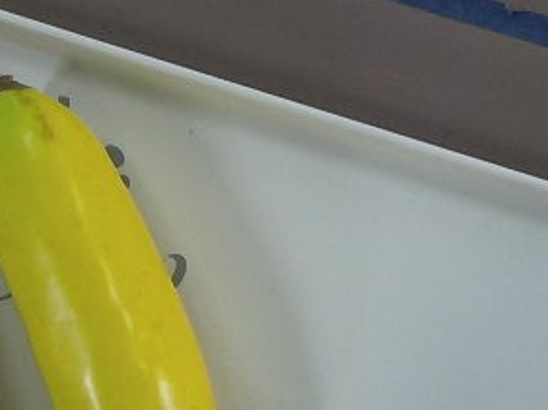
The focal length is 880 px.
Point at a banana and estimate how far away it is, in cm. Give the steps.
Location: (115, 345)
Endpoints: (24, 325), (171, 282)
Apparent size = sqrt((171 - 24)^2 + (325 - 282)^2) = 153 px
Real size: about 4.0 cm
Distance = focal length * real size / apparent size = 880 * 4.0 / 153 = 23.0 cm
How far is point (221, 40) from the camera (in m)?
0.28
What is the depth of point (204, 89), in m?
0.27
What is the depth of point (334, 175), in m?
0.28
